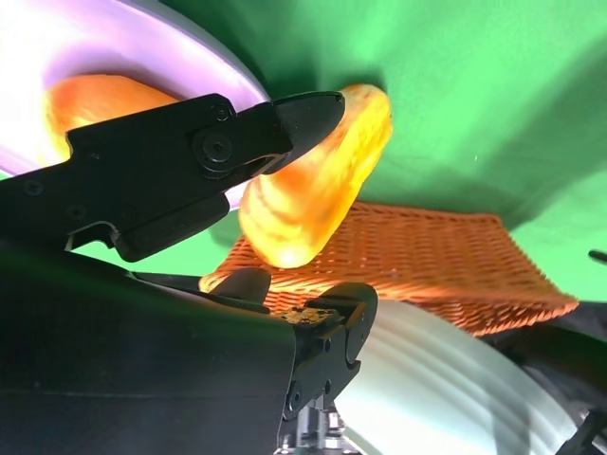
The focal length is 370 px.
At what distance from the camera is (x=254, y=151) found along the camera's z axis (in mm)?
86

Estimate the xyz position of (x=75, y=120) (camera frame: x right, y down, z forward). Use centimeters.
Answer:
(-11.4, -5.2, 17.8)

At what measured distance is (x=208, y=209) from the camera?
8.2 centimetres

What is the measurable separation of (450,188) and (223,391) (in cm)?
26.7

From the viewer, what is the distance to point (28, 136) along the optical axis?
221mm

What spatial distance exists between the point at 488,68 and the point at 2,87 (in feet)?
0.839

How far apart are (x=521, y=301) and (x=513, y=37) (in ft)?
0.564

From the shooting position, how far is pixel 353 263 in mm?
262

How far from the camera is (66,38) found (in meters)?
0.170

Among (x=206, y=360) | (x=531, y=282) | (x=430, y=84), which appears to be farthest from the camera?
(x=531, y=282)

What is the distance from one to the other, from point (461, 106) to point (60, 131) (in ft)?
0.701

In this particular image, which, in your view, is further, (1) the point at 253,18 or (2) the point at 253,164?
(1) the point at 253,18

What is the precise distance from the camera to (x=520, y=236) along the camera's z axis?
377mm

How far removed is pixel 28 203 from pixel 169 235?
0.024m

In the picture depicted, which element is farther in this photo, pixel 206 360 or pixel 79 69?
pixel 79 69

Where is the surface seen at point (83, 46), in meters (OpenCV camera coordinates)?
(-0.107, -0.086, 0.173)

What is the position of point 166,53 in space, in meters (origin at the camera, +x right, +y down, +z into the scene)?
(-0.068, -0.083, 0.175)

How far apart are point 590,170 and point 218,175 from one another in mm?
292

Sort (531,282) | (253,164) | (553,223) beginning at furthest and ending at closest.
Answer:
(553,223) → (531,282) → (253,164)

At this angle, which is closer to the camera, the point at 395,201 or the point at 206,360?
the point at 206,360

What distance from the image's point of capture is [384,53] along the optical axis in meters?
0.177

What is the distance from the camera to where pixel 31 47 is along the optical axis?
0.175 meters

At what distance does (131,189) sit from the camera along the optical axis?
0.232ft
